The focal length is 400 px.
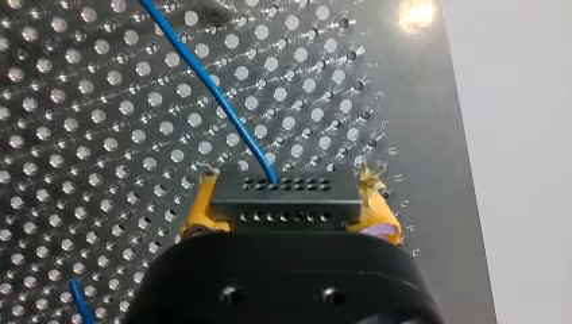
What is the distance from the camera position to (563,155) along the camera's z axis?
0.954ft

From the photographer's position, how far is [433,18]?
0.25 meters

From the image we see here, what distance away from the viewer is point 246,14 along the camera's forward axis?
0.25 meters

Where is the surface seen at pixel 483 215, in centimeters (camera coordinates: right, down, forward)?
(14.8, 3.6, 30.2)

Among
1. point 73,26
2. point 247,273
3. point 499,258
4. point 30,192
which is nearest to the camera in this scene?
point 247,273

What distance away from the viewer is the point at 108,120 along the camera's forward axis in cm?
27.1

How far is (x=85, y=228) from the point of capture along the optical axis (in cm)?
29.3

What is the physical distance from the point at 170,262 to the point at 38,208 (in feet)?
0.84

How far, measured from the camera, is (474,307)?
0.31 metres

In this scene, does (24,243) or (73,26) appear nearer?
(73,26)

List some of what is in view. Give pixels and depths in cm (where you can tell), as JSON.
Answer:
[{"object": "cable", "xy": [203, 74]}, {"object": "table", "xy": [81, 135], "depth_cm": 27.4}, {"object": "connector", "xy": [283, 200]}]

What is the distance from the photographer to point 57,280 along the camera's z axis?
305 millimetres

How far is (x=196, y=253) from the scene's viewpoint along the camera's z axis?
0.281ft

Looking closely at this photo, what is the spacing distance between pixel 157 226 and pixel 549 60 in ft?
0.96

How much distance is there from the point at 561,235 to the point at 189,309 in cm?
32.8

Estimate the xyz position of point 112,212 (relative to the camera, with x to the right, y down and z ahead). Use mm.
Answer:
(-123, 33, 290)

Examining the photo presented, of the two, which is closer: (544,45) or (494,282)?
(544,45)

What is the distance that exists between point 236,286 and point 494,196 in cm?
27.4
